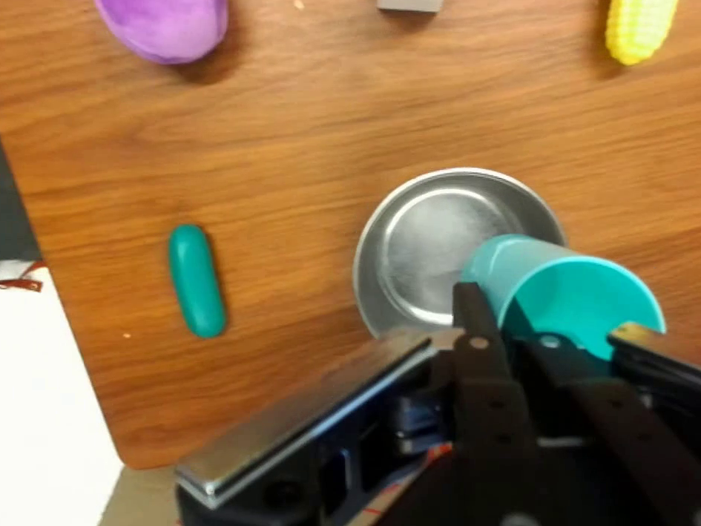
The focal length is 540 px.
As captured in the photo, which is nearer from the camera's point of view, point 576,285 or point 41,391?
point 576,285

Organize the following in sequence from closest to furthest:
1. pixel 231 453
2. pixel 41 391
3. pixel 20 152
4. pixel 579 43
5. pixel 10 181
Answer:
pixel 231 453
pixel 579 43
pixel 20 152
pixel 10 181
pixel 41 391

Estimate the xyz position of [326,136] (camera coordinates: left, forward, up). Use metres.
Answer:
(0.014, 0.332, 0.076)

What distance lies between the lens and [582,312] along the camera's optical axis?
176 millimetres

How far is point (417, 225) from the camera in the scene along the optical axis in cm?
34.2

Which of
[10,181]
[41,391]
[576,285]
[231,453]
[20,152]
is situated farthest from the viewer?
[41,391]

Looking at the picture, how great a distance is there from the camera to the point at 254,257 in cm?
35.4

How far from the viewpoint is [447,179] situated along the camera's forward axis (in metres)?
0.306

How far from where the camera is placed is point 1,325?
117.4 cm

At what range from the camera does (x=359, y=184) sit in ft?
1.115

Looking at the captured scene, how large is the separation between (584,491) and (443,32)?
28.7 centimetres

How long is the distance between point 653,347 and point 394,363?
0.190ft

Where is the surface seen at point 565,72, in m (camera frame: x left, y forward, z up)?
(-0.129, 0.318, 0.115)

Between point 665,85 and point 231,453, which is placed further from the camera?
point 665,85

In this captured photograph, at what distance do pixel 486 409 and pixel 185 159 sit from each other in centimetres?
28.6

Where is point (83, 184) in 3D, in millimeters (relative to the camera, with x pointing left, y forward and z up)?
(160, 343, 48)

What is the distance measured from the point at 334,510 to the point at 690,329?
14.20 inches

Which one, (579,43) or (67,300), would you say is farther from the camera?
(67,300)

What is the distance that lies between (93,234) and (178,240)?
61mm

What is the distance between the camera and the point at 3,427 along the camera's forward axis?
4.089 feet

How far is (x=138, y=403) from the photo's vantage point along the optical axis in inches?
15.12

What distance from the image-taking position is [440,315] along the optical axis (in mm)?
359

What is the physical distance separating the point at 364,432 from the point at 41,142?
0.311 m
